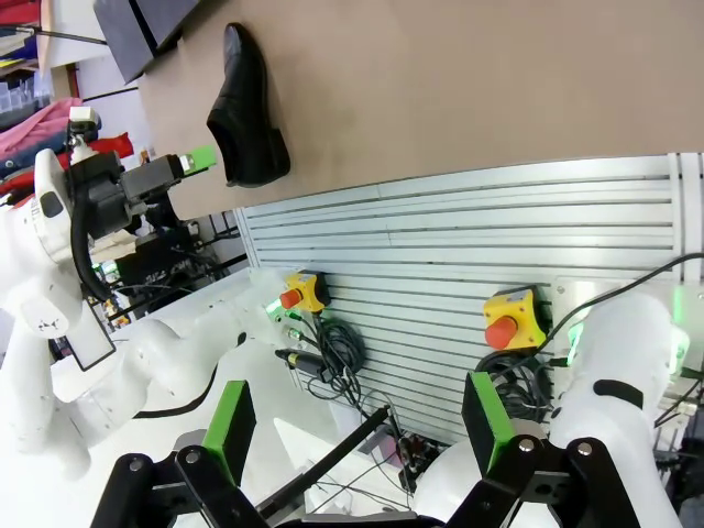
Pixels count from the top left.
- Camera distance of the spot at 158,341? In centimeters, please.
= 80.9
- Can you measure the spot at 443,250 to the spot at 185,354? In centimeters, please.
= 57.5
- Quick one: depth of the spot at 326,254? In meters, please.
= 0.865
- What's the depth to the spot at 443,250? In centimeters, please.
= 64.8
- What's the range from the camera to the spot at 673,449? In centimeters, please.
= 44.9
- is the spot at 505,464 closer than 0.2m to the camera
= yes
